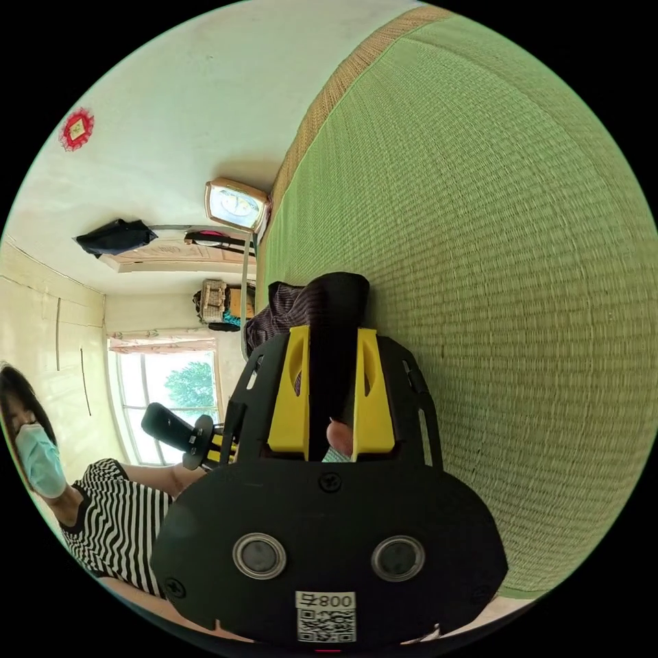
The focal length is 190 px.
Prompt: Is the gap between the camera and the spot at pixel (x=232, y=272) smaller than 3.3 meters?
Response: yep

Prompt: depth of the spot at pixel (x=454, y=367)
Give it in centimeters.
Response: 12.1 centimeters

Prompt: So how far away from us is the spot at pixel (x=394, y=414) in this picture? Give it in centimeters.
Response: 7.0 centimeters

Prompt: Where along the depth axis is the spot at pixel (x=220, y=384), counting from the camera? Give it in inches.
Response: 111.3 inches

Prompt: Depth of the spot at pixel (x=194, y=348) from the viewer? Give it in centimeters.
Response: 263.6 centimeters

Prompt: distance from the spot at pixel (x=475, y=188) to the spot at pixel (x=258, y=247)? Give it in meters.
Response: 1.223 meters

